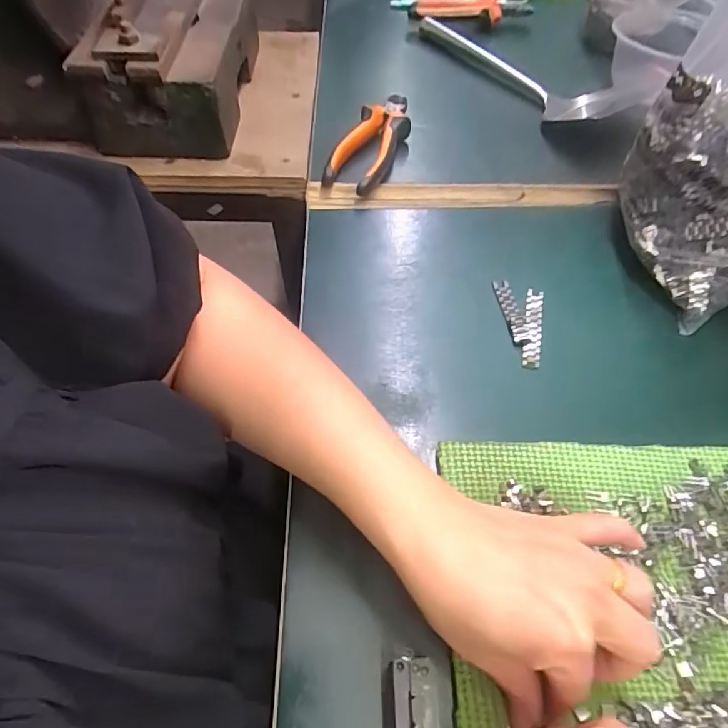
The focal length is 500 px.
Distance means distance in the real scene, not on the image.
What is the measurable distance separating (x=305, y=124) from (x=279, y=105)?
0.049 m

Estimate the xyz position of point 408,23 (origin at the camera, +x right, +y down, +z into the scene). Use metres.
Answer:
(0.060, -0.467, 0.714)

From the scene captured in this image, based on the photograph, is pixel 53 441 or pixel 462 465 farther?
pixel 462 465

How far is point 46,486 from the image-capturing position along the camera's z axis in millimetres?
175

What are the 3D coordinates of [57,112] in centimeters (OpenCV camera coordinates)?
(-32.4, -26.5, 53.6)

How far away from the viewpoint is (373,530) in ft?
0.763

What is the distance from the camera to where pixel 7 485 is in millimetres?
165

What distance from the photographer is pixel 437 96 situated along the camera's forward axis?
0.744 metres

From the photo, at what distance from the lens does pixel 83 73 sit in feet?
1.584

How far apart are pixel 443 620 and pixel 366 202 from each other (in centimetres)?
37.6

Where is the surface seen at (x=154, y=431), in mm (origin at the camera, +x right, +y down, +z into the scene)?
(-93, 30, 218)

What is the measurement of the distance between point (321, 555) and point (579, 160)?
1.612 feet

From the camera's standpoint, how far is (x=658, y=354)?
0.410 metres

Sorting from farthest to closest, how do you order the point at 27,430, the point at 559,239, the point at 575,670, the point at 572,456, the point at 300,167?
the point at 300,167
the point at 559,239
the point at 572,456
the point at 575,670
the point at 27,430

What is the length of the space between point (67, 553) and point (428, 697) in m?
0.178

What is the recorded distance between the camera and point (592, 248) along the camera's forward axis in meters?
0.445

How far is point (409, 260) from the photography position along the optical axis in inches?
17.47

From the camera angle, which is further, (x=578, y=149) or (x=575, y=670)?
(x=578, y=149)

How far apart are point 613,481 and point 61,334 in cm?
32.3

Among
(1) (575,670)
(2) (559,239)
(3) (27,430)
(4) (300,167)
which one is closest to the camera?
(3) (27,430)

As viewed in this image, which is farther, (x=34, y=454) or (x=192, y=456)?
(x=192, y=456)

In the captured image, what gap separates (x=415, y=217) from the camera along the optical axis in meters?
0.475
